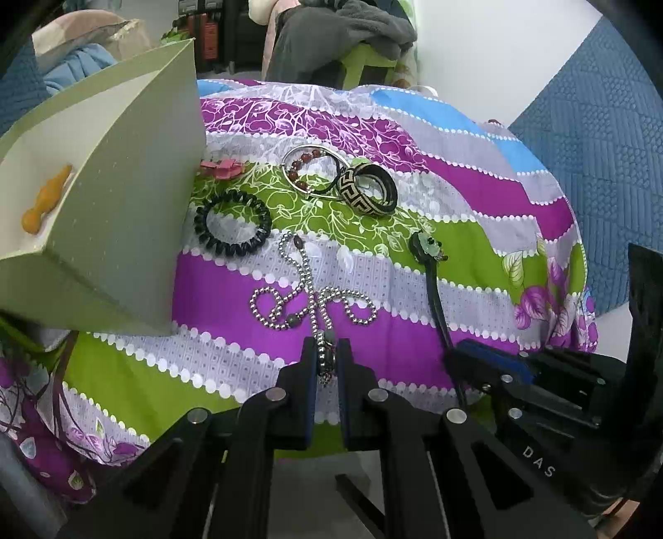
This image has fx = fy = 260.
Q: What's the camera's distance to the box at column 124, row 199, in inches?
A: 3.0in
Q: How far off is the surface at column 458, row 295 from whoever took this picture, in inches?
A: 7.4in
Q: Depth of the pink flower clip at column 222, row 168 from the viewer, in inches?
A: 6.7in
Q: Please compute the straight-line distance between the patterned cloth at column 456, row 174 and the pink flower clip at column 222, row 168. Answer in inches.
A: 10.0in
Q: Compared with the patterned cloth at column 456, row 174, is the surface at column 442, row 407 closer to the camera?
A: Yes
